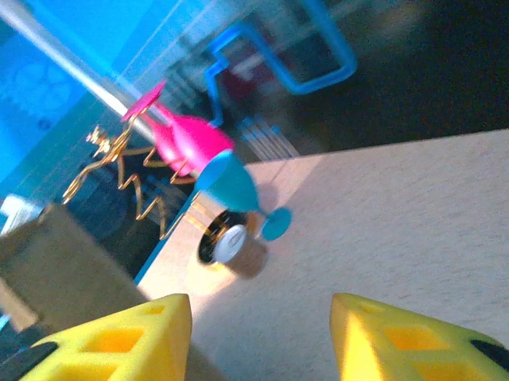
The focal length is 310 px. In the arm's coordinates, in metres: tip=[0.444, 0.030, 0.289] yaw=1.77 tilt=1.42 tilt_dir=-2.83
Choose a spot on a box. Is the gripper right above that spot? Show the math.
Box: pixel (56, 262)
Spot straight below the gripper: below the image
Error right in the image: about -0.110 m
Error up in the image: about 0.055 m
Image right, in the arm's axes = (cos(yaw), sin(yaw)) = (cos(1.77), sin(1.77)) = (-0.198, 0.980)
Image up, in the arm's axes = (-sin(yaw), cos(yaw)) = (-0.980, -0.198)
Move = error right * image right + error up * image up = -0.110 * (-0.198, 0.980) + 0.055 * (-0.980, -0.198) = (-0.032, -0.119) m
Target = tip + move = (0.444, 0.030) + (-0.032, -0.119) = (0.412, -0.089) m
Distance to move = sqrt((-0.032)^2 + (-0.119)^2) = 0.123 m
Lined up (within 0.02 m)? 0.123 >= 0.02, so no
